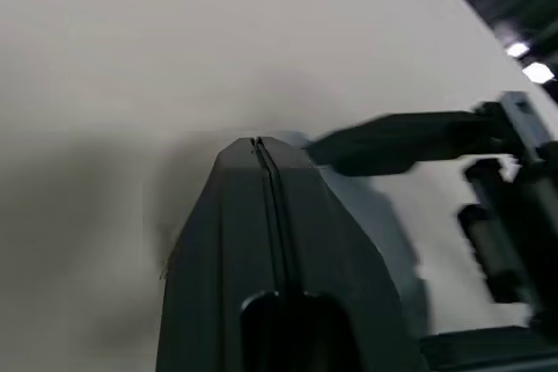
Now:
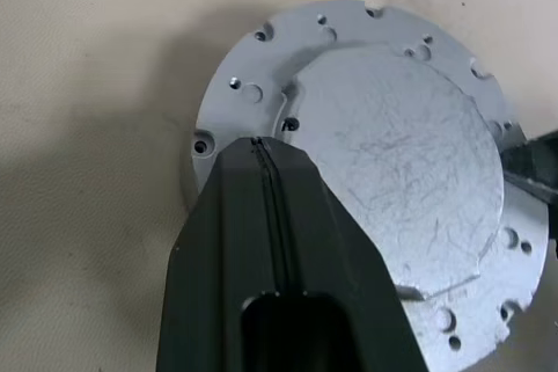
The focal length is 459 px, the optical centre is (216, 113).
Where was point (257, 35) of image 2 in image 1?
hidden
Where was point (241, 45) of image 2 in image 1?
hidden
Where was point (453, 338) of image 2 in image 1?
out of view
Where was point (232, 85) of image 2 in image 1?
hidden
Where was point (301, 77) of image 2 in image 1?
hidden
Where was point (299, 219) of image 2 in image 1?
on the gripper
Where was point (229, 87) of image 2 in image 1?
hidden
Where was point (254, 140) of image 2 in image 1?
on the gripper
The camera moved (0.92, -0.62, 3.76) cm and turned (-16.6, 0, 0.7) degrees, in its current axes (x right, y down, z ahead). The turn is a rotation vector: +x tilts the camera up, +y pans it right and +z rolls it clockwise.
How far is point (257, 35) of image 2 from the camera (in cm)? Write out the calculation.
Same point in image 1: hidden, so can't triangulate
Depth ~ 12.2 cm
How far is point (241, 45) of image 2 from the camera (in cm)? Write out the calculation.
Same point in image 1: hidden, so can't triangulate
Depth ~ 11.8 cm
